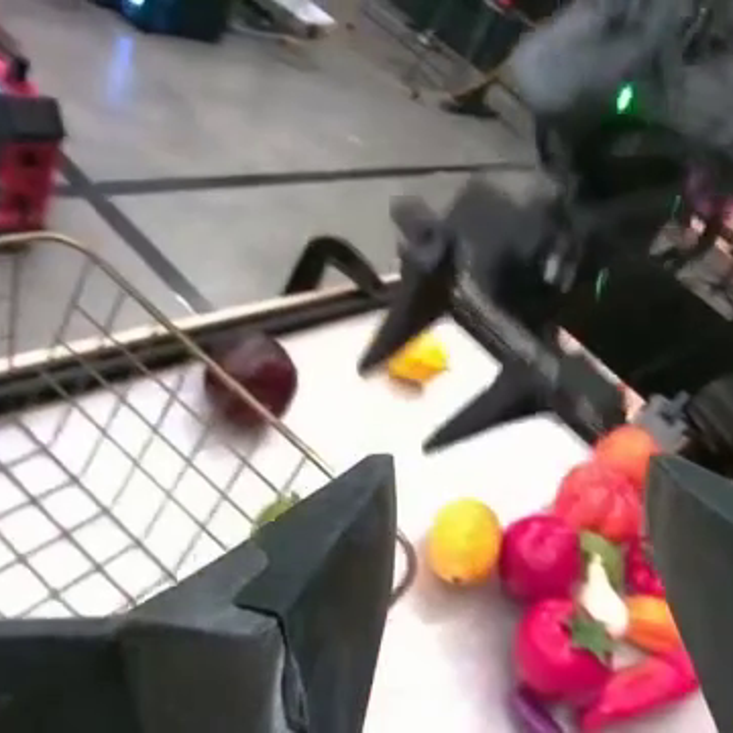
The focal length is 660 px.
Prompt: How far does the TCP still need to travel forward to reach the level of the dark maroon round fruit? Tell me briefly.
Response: I'd say 35.7 cm.

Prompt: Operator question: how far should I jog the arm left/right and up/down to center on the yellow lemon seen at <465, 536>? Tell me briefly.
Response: 0.8 cm left and 22.1 cm down, roughly.

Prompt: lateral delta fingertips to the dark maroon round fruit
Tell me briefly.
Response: Roughly 16.2 cm left.

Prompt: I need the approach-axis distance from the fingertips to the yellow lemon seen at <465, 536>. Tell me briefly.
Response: 31.6 cm from the fingertips.

